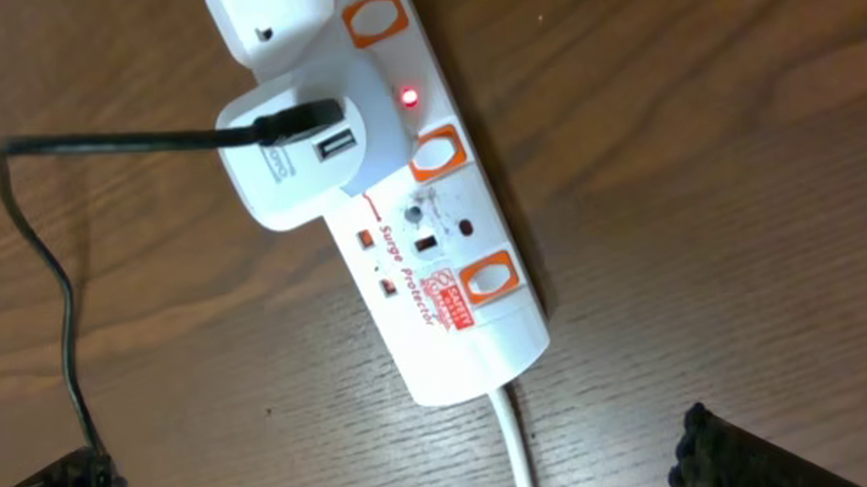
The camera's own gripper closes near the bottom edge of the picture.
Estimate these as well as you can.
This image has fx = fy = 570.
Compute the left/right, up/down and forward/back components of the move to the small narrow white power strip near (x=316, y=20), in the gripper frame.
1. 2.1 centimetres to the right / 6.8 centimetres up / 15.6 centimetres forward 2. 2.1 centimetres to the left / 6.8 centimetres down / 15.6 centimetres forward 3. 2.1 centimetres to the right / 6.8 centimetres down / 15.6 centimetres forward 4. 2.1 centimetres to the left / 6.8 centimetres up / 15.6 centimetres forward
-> 4. 2.1 centimetres to the left / 6.8 centimetres up / 15.6 centimetres forward
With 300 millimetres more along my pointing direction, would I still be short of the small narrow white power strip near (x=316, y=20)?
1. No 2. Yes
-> 1. No
